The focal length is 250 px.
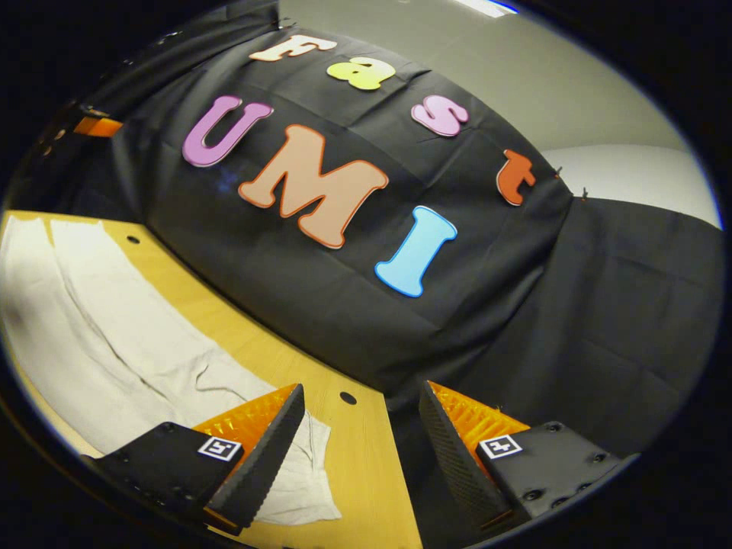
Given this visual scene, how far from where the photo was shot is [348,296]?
714mm

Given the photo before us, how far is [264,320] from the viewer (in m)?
0.722

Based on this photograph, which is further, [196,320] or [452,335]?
[452,335]

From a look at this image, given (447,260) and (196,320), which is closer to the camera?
(196,320)

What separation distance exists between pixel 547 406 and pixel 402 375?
0.558 metres

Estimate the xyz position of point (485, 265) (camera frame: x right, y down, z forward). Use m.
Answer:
(0.427, -0.038, 0.802)

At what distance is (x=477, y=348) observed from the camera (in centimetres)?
81.1

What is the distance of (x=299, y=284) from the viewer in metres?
0.697

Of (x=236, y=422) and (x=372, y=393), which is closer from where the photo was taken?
(x=236, y=422)

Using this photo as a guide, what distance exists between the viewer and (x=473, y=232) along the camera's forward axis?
793mm

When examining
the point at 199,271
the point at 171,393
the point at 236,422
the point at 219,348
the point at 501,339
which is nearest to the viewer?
the point at 236,422

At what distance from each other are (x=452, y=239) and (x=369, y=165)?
1.248 feet

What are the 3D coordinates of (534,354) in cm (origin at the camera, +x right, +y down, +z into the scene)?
(63.1, 33.5, 71.1)

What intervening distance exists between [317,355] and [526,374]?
75.6cm

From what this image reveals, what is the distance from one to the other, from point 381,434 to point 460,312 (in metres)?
0.502

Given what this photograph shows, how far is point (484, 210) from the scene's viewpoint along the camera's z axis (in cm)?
80.6

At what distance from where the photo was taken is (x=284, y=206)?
26.60 inches

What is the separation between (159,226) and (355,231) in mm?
659

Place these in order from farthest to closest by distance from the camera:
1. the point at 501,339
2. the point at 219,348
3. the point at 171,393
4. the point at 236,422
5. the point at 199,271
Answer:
the point at 501,339, the point at 199,271, the point at 219,348, the point at 171,393, the point at 236,422

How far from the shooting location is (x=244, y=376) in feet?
1.379

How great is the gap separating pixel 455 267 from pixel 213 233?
2.614 feet

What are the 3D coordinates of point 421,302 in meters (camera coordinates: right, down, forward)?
(0.174, 0.098, 0.748)

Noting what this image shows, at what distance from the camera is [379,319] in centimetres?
72.5
